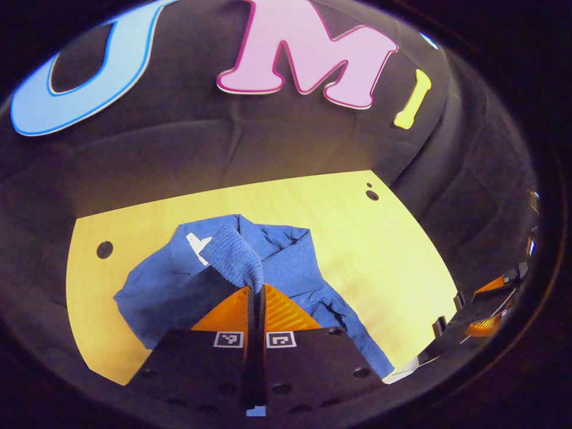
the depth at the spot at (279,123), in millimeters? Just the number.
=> 346
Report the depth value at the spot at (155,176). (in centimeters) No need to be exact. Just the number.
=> 34
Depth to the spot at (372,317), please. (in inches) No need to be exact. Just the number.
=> 14
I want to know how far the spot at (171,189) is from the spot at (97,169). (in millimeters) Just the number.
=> 203
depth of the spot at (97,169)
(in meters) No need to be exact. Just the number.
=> 0.23
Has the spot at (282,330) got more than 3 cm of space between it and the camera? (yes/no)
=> Yes.
